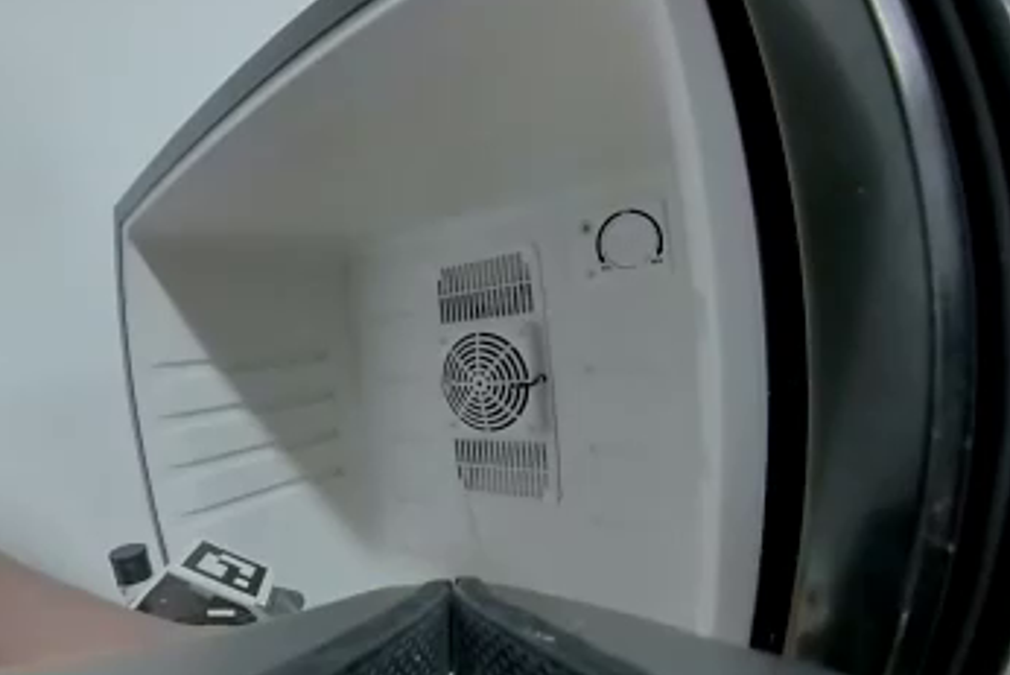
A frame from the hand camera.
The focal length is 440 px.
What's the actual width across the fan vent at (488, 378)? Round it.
Roughly 0.07 m
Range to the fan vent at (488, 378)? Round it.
Roughly 0.34 m
